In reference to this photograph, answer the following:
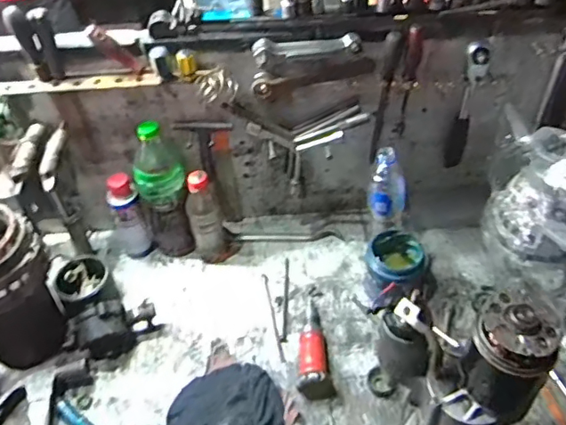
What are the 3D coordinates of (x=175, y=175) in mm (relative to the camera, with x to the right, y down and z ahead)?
(-173, -63, 857)

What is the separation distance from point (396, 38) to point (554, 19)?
0.243m

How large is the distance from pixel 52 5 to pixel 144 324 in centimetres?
165.5

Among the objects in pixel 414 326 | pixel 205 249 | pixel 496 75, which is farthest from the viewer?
pixel 205 249

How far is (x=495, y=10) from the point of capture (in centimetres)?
76.2

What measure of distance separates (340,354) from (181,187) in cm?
36.8

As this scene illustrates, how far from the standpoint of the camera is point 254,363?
82.7 cm

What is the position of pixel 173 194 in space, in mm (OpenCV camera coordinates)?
(-182, -32, 883)

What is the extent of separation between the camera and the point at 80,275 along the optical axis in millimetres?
911

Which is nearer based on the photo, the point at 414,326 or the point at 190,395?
the point at 414,326

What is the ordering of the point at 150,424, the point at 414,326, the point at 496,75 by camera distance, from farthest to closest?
1. the point at 496,75
2. the point at 150,424
3. the point at 414,326

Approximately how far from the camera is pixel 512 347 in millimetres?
481

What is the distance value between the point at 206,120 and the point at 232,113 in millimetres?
50

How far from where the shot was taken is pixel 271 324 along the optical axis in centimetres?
87.1

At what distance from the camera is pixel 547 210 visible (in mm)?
786

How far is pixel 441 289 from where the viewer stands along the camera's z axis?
926 millimetres

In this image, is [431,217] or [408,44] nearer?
[408,44]

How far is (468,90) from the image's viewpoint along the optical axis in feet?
2.734

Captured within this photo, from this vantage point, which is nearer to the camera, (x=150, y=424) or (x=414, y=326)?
(x=414, y=326)

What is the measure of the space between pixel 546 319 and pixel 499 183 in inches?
16.81

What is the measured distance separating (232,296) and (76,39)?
1.558ft

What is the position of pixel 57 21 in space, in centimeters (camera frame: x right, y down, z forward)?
(-89.3, -75.9, 205.0)

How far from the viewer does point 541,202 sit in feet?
2.591
